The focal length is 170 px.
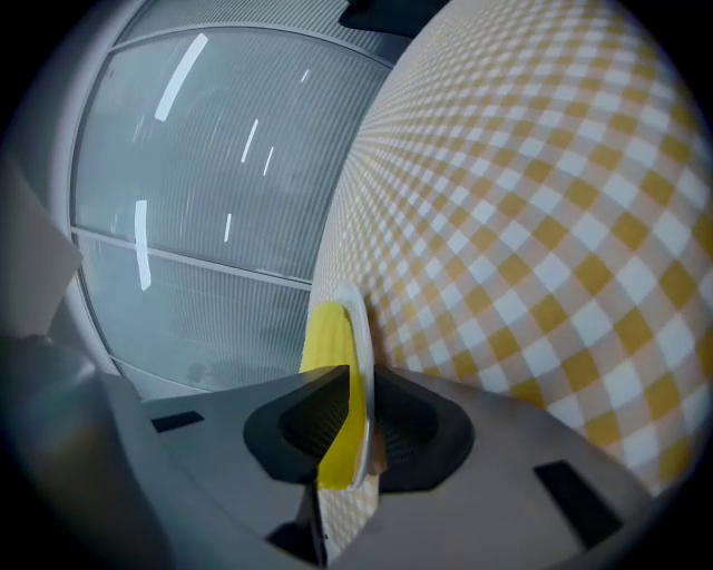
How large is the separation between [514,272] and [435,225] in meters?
0.056

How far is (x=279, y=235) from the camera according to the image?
2.080 feet

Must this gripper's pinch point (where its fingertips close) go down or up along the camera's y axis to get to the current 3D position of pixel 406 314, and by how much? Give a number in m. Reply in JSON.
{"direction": "up", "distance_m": 0.033}

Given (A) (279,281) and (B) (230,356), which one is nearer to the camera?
(A) (279,281)

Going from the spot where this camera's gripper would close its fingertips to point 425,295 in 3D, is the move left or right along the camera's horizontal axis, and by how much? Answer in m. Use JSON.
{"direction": "right", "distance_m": 0.046}

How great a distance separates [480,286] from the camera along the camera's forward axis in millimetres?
63

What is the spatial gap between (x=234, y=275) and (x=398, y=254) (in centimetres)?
77.7

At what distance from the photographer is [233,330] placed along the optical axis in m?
0.750

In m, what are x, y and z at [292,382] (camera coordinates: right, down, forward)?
(-0.032, 0.048, 0.072)

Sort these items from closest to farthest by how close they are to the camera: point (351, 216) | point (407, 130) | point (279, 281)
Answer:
point (407, 130), point (351, 216), point (279, 281)

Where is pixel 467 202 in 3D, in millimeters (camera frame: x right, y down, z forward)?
(57, -43, 75)

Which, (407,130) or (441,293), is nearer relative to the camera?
(441,293)

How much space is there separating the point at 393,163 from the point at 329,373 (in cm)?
20.8

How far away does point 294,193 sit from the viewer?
0.580m

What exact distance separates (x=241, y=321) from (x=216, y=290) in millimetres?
199

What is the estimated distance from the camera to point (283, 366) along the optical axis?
37.29 inches

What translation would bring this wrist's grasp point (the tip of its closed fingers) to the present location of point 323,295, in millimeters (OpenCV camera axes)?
(-62, -28, 226)

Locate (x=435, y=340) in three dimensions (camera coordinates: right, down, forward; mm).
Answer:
(39, 29, 79)

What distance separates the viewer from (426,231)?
0.102 metres

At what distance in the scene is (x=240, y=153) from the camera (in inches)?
17.74

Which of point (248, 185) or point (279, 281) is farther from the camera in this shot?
point (279, 281)

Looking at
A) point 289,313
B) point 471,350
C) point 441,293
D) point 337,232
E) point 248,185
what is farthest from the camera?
point 289,313

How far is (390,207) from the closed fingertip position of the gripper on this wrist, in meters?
0.140

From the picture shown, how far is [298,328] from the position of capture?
0.855 meters

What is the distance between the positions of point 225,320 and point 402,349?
3.093ft

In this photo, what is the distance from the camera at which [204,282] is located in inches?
24.03

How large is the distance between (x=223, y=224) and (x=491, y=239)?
0.800 metres
